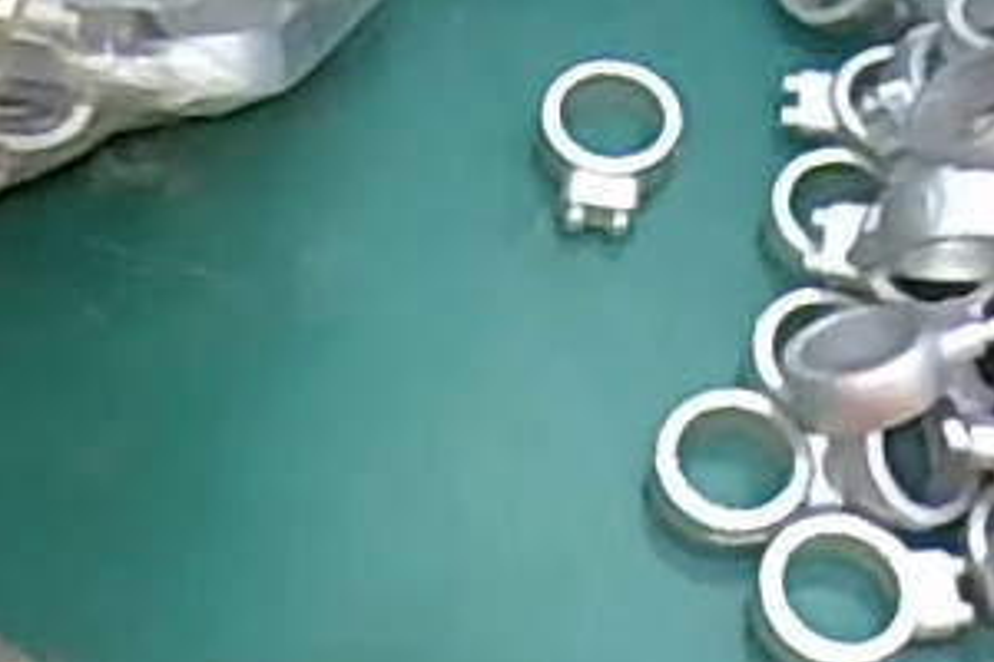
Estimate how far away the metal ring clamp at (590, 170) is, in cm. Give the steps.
Opposite edges: (611, 58), (611, 236)
Physical size ~ 3.2 cm
Apparent size = 236 - 58 = 178 px
Focal length ~ 1920 px
Depth = focal length * physical size / apparent size = 1920 * 3.2 / 178 = 34.5 cm
